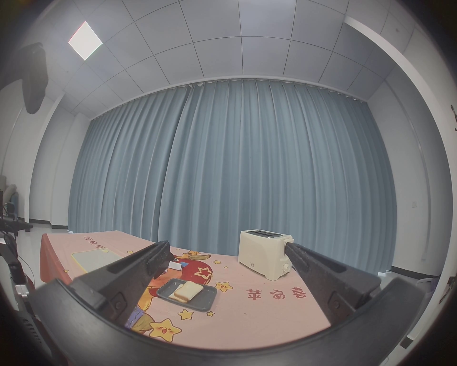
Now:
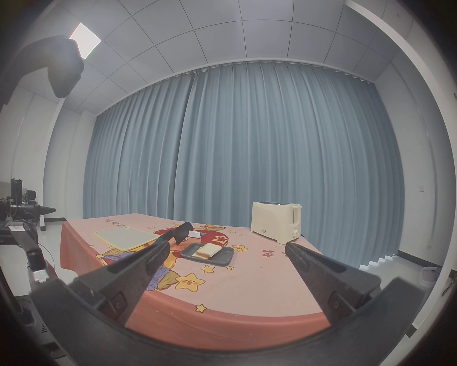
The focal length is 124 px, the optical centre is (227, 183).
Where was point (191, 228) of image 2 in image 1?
[172, 257]
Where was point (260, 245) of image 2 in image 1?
[246, 282]
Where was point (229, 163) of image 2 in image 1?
[218, 182]
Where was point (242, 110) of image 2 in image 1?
[235, 128]
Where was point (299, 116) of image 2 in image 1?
[292, 136]
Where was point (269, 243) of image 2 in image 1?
[257, 280]
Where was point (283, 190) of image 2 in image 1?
[273, 212]
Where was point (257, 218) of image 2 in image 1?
[245, 250]
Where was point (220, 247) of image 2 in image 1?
[201, 287]
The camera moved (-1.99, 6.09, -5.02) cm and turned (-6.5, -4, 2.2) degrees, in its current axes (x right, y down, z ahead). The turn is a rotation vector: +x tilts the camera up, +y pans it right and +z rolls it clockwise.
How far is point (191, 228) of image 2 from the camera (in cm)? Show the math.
In image 1: (172, 257)
Lens distortion: too large to triangulate
Depth by eye ≈ 55.0 cm
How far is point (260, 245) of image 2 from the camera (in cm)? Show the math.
In image 1: (246, 282)
Lens distortion: too large to triangulate
Depth by eye ≈ 44.3 cm
